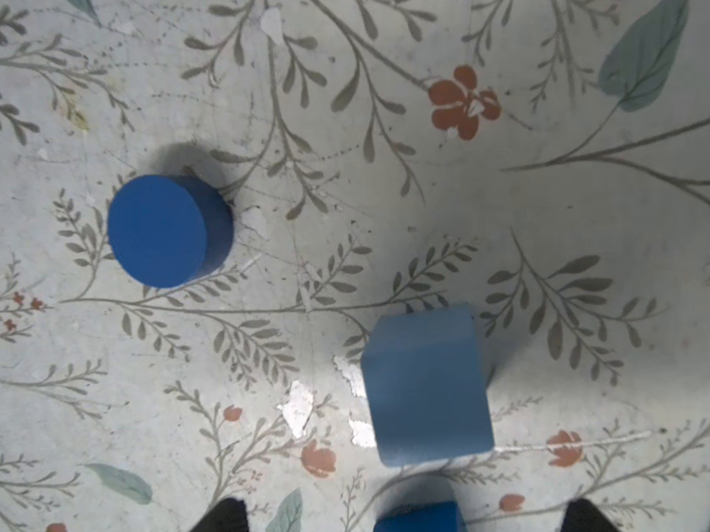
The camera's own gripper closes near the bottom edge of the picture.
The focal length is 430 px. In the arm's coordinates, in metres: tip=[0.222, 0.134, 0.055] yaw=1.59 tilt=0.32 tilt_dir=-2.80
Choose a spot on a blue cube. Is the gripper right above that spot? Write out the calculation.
Blue cube: pixel (421, 364)
Where the gripper would land: (408, 473)
Offset right in the picture ≈ 0.003 m
Offset up in the picture ≈ 0.028 m
Picture right, in the arm's axes = (cos(yaw), sin(yaw)) = (cos(1.59), sin(1.59)) = (-0.019, 1.000)
Picture up, in the arm's axes = (-sin(yaw), cos(yaw)) = (-1.000, -0.019)
Move = offset right · picture right + offset up · picture up = 0.003 · (-0.019, 1.000) + 0.028 · (-1.000, -0.019) = (-0.028, 0.002) m
Target = tip + move = (0.222, 0.134) + (-0.028, 0.002) = (0.194, 0.136) m
Distance to move = √((-0.028)² + 0.002²) = 0.028 m
Lined up (within 0.02 m)? 0.028 ≥ 0.02, so no
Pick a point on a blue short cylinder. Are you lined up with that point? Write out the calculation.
Blue short cylinder: pixel (169, 215)
Where the gripper would land: (408, 473)
Offset right in the picture ≈ -0.068 m
Offset up in the picture ≈ 0.061 m
Picture right, in the arm's axes = (cos(yaw), sin(yaw)) = (cos(1.59), sin(1.59)) = (-0.019, 1.000)
Picture up, in the arm's axes = (-sin(yaw), cos(yaw)) = (-1.000, -0.019)
Move = offset right · picture right + offset up · picture up = -0.068 · (-0.019, 1.000) + 0.061 · (-1.000, -0.019) = (-0.060, -0.069) m
Target = tip + move = (0.222, 0.134) + (-0.060, -0.069) = (0.162, 0.065) m
Distance to move = √((-0.060)² + (-0.069)²) = 0.091 m
Lined up (within 0.02 m)? 0.091 ≥ 0.02, so no
